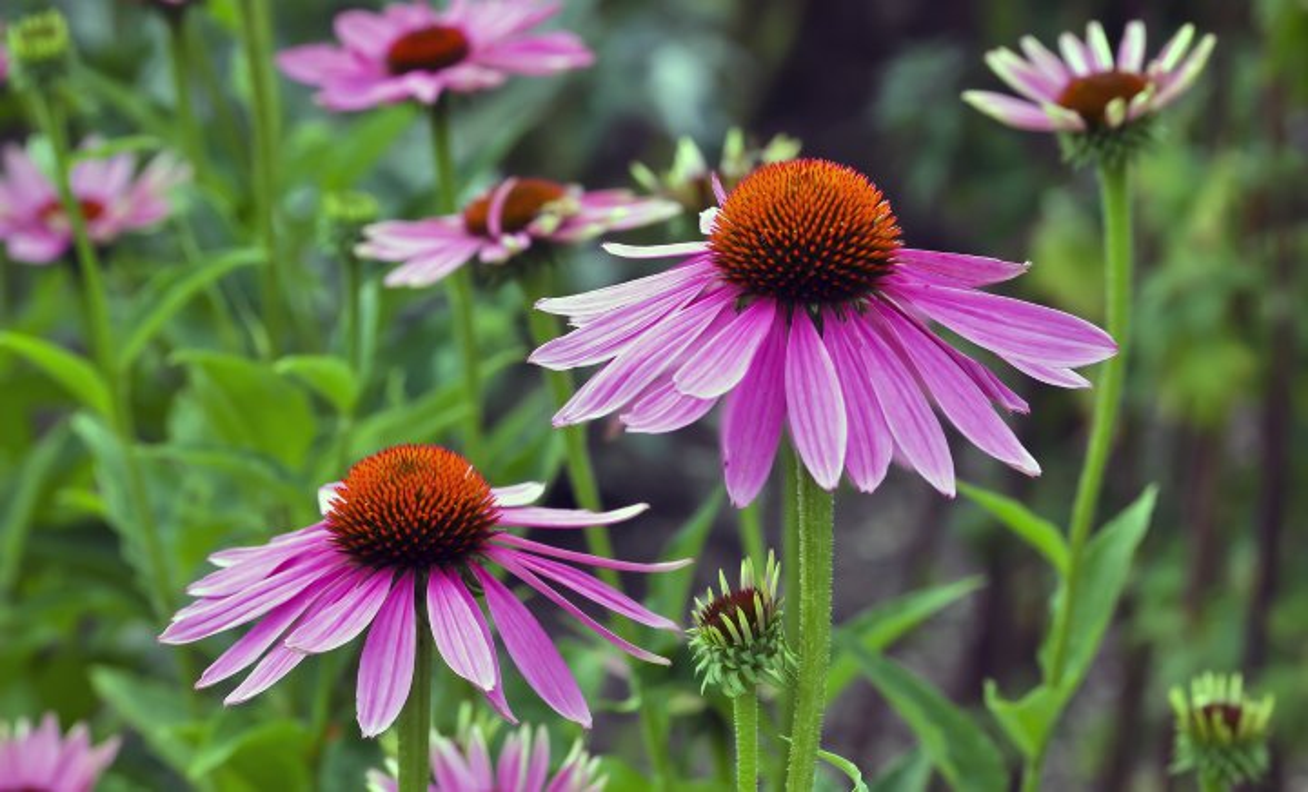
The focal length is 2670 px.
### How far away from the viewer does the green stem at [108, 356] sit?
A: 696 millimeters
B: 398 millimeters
A

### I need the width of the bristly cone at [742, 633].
16 millimeters

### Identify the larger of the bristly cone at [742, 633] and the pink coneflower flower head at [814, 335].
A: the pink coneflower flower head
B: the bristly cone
A

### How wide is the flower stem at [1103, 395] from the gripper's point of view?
5 millimeters

